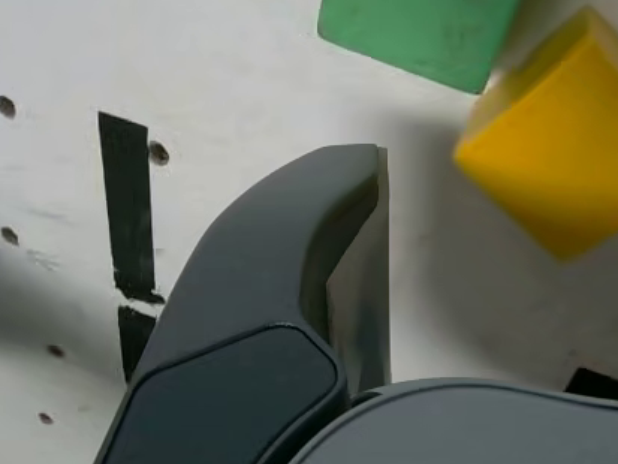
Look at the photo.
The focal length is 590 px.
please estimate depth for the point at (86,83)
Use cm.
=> 21.4 centimetres or so.
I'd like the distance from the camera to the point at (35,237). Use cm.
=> I'd estimate 27.3 centimetres.
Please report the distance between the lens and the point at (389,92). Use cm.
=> The camera is 17.3 centimetres from the point at (389,92).
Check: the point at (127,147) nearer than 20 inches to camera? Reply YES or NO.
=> YES
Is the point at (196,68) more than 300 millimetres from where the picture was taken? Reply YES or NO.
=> NO
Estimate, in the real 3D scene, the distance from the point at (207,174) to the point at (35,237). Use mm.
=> Approximately 104 millimetres.
